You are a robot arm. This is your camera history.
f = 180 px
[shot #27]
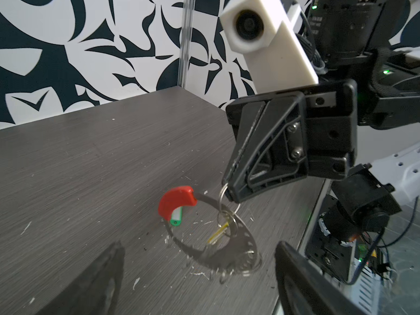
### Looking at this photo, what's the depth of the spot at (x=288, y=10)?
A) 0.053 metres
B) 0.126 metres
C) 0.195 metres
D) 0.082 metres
B)

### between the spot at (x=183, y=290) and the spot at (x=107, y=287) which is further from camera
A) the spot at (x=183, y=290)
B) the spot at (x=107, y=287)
A)

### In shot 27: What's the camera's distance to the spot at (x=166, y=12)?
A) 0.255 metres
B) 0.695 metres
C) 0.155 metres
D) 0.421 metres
B)

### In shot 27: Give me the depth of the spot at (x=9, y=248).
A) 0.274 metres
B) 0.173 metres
A)

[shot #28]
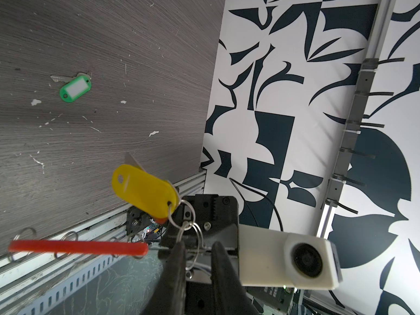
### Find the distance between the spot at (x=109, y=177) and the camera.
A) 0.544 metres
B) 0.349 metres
B)

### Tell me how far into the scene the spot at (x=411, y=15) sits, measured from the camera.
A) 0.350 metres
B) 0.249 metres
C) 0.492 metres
C)

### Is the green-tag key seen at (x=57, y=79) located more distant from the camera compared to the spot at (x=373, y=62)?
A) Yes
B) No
B)

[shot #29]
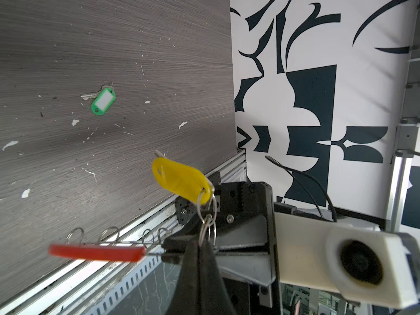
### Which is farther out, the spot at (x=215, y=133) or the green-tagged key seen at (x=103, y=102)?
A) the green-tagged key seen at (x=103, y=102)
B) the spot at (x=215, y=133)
B)

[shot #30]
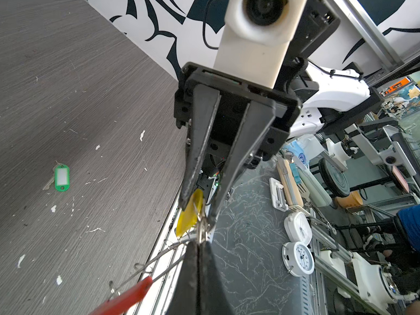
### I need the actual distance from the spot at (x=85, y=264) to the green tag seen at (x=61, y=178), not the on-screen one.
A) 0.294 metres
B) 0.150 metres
B)

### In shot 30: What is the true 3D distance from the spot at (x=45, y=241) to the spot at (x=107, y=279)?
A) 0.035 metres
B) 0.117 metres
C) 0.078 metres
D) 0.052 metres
B)

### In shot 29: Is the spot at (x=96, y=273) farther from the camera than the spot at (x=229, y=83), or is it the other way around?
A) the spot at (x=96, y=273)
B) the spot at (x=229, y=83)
B)

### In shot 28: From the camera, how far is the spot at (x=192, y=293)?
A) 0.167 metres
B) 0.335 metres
A)

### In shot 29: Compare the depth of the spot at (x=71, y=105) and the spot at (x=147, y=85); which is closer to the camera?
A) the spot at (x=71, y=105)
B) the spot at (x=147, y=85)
A)

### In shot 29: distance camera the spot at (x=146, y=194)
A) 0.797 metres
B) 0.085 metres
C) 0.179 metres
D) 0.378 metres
D)

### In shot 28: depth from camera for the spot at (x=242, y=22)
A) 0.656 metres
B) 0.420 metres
A)

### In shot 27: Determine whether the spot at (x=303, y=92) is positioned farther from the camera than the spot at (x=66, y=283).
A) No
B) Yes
A)

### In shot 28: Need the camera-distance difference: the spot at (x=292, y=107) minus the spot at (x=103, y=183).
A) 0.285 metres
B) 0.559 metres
A)

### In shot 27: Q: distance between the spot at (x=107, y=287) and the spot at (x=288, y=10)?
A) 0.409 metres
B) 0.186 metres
B)

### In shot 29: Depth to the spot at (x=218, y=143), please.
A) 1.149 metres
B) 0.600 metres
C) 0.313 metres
B)

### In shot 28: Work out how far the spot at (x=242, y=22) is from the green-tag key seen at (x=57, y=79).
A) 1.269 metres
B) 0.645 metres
B)

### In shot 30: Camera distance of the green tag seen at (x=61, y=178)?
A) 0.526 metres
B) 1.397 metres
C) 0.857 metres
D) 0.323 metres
D)

